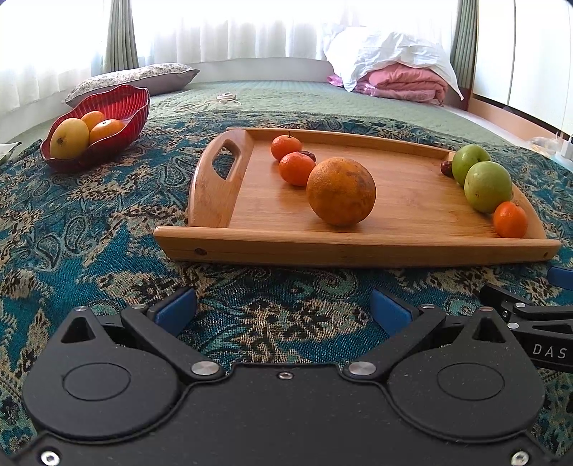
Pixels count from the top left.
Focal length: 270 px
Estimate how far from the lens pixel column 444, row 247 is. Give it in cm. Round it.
~16 cm
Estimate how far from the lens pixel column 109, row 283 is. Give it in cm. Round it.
~14 cm
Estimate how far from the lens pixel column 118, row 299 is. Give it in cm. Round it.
~14 cm
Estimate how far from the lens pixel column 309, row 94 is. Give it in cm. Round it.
~93 cm
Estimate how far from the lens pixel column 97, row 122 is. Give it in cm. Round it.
~35 cm
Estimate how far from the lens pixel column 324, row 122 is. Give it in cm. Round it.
~48 cm
